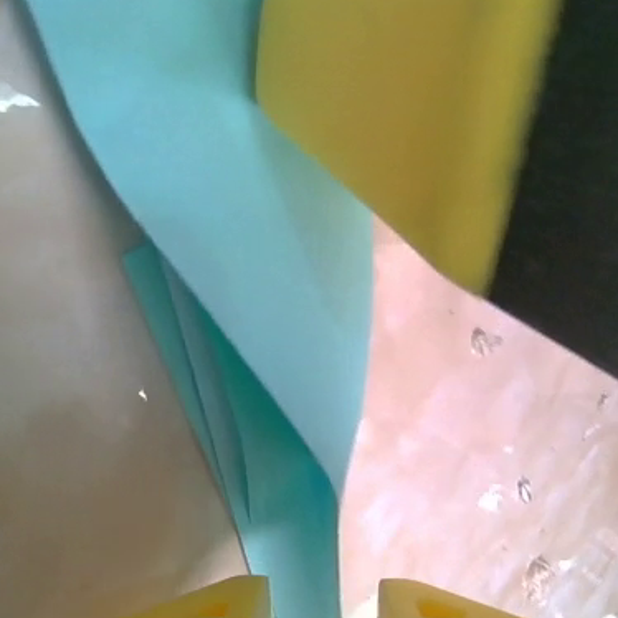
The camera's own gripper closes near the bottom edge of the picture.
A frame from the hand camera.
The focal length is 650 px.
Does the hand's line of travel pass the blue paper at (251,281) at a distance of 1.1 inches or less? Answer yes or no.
no
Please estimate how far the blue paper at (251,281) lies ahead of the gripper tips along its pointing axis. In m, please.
0.014 metres
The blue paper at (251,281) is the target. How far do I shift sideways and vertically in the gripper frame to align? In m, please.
left: 0.010 metres; up: 0.045 metres
